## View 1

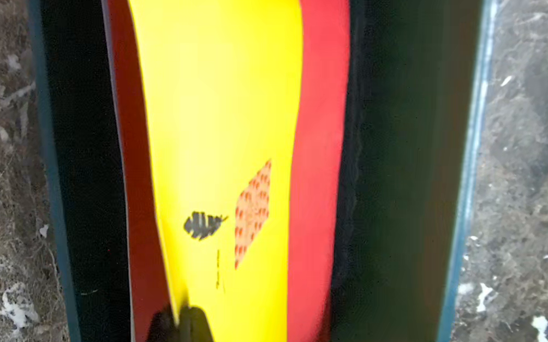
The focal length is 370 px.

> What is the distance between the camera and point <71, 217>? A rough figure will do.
0.15 m.
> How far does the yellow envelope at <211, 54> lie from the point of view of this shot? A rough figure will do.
0.10 m.
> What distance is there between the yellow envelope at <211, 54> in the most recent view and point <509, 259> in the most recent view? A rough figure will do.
0.24 m.
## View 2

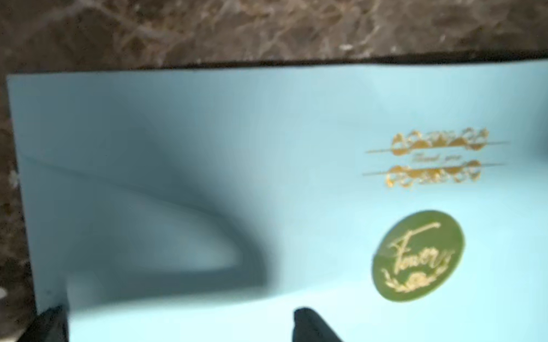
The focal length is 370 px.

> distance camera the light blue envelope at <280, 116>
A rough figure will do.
0.09 m.
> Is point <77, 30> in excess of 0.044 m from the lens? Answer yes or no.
Yes.
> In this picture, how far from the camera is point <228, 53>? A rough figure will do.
0.08 m.
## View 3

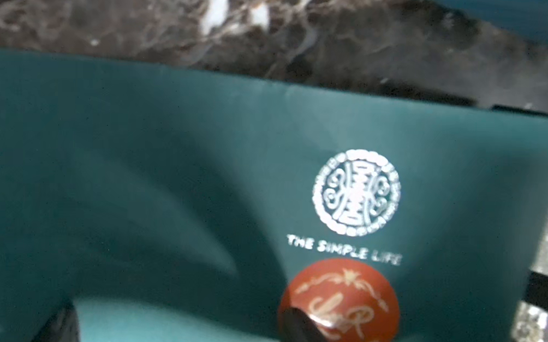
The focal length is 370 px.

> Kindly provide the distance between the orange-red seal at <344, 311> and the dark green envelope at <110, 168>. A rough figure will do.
0.07 m.
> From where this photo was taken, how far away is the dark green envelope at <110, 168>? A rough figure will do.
0.08 m.
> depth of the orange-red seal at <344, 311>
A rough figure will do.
0.11 m.
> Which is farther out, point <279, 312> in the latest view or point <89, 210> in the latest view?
Point <279, 312> in the latest view.
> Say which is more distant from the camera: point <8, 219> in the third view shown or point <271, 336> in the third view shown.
Point <271, 336> in the third view shown.
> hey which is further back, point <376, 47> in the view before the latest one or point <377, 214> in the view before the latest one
Point <377, 214> in the view before the latest one.
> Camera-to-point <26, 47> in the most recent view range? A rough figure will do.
0.06 m.
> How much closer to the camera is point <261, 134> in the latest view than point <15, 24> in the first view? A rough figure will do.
0.08 m.
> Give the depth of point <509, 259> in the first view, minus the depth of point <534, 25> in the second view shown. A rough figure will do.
0.15 m.
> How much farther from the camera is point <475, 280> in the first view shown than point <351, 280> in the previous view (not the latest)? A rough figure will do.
0.14 m.
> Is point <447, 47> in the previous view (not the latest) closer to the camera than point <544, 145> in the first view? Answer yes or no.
Yes.
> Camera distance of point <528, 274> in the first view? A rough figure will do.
0.27 m.
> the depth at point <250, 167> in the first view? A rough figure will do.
0.13 m.
